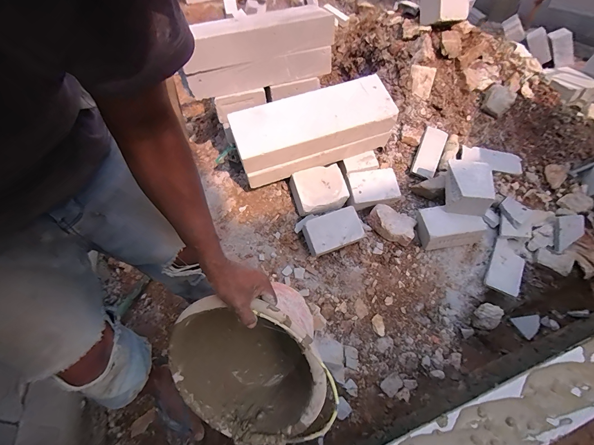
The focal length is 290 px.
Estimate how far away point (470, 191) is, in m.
1.017
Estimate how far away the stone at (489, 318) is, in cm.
101.3
